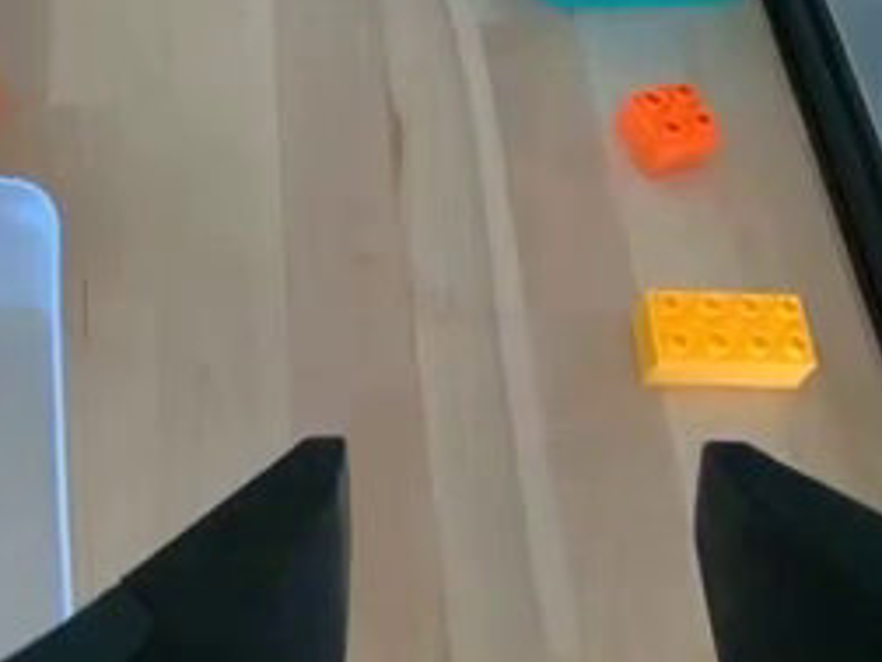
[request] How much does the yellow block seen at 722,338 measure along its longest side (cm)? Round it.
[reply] Approximately 7 centimeters.
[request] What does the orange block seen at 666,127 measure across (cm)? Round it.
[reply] Around 4 centimeters across.
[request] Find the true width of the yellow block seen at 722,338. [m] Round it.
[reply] 0.04 meters
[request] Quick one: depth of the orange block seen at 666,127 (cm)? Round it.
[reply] Roughly 49 centimeters.
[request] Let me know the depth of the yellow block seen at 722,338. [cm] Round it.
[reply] About 44 centimeters from the camera.
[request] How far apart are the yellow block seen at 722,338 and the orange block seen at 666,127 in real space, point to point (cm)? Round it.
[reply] Approximately 10 centimeters.
